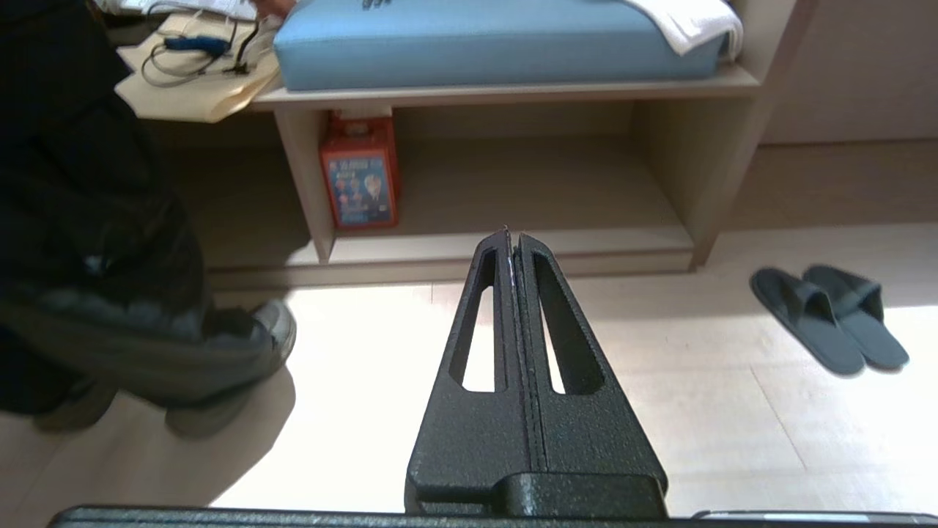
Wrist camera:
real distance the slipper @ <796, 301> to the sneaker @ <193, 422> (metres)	1.145
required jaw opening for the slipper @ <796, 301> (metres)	0.100
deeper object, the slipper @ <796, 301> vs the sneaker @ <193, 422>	slipper
